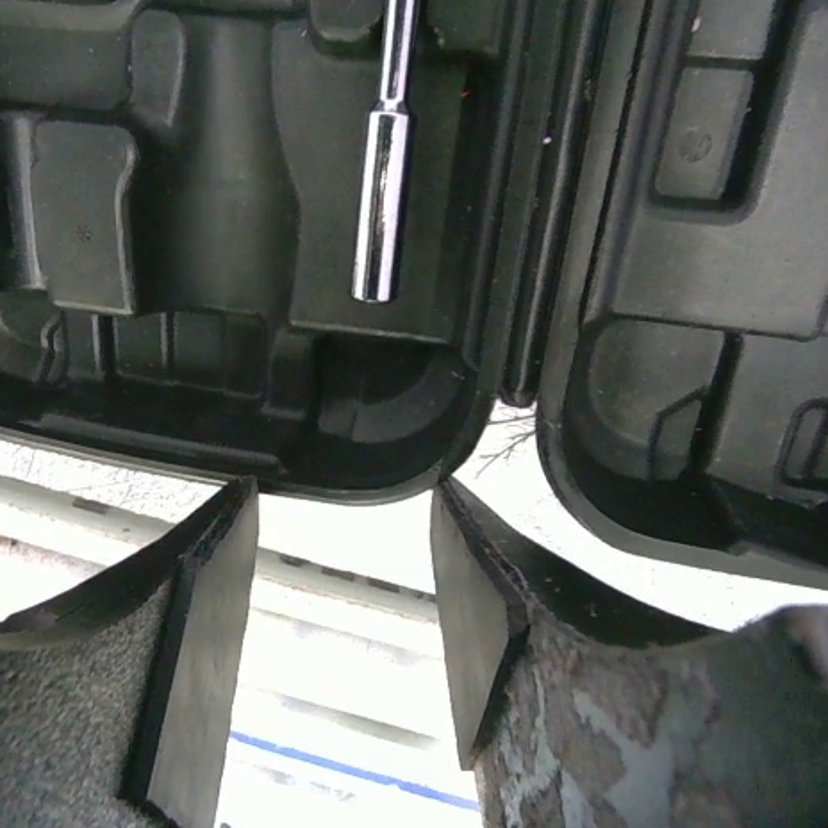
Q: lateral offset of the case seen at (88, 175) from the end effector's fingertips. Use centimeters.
Best guess: 5.2 cm left.
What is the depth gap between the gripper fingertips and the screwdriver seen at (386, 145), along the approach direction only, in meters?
0.035 m or so.
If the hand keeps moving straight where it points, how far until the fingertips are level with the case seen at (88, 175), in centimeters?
4.5 cm more.
